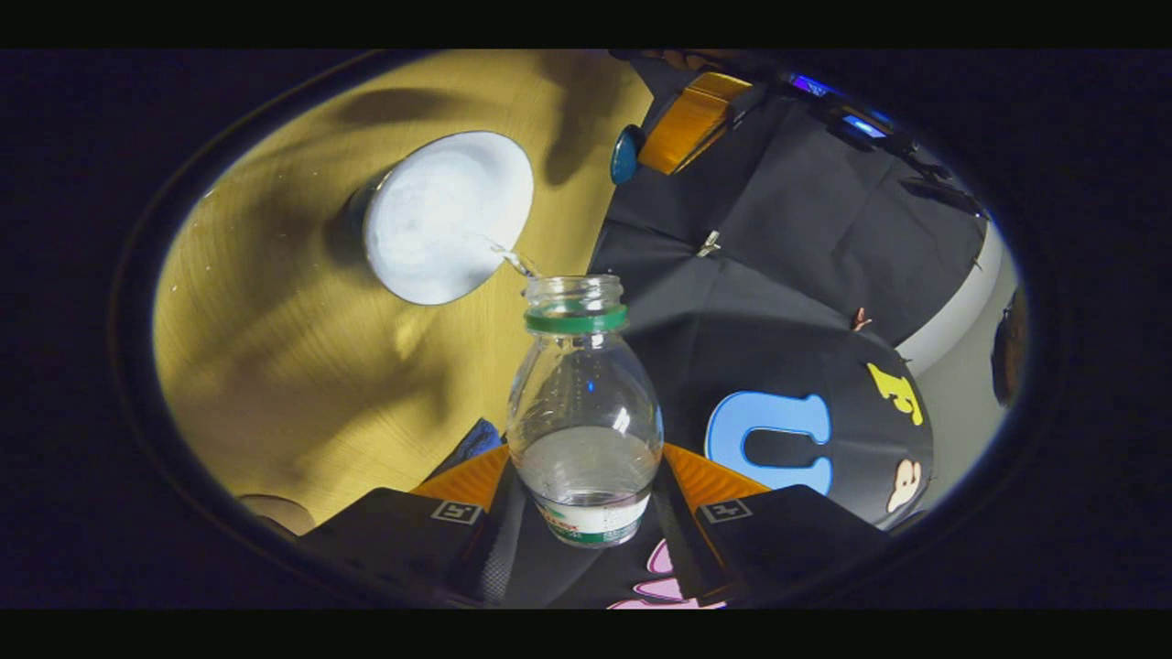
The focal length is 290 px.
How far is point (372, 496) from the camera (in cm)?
6.2
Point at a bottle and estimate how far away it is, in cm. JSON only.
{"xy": [583, 428], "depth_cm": 8.9}
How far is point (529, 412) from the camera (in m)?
0.09
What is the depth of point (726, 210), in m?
0.61
